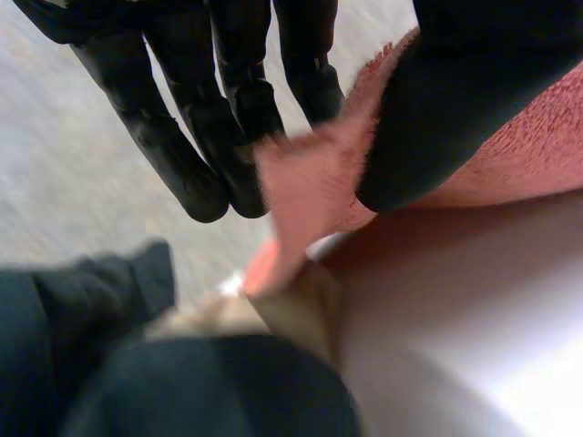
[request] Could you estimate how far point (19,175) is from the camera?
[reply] The camera is 495 mm from point (19,175).
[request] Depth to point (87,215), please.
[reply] It's 531 mm away.
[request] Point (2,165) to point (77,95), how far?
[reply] Somewhere around 140 mm.
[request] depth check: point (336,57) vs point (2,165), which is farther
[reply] The farther one is point (336,57).
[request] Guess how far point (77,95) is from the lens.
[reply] Approximately 504 mm.
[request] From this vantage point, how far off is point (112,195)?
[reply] That's 539 mm.
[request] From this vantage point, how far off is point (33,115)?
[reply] Close to 490 mm.
